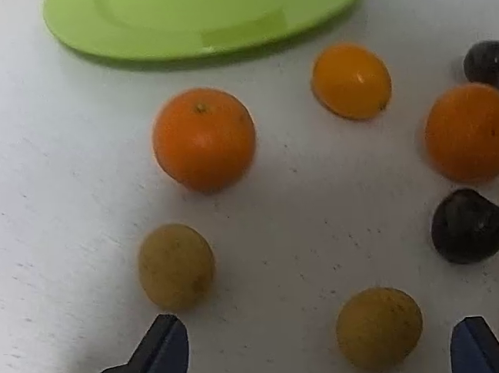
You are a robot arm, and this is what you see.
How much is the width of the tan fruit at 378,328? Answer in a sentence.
The width of the tan fruit at 378,328 is 2.8 cm.
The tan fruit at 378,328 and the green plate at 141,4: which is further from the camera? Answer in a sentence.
Of the tan fruit at 378,328 and the green plate at 141,4, the one sitting further away is the green plate.
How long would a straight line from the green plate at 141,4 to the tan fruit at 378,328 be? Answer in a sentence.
Taking depth into account, the green plate at 141,4 and the tan fruit at 378,328 are 24.7 cm apart.
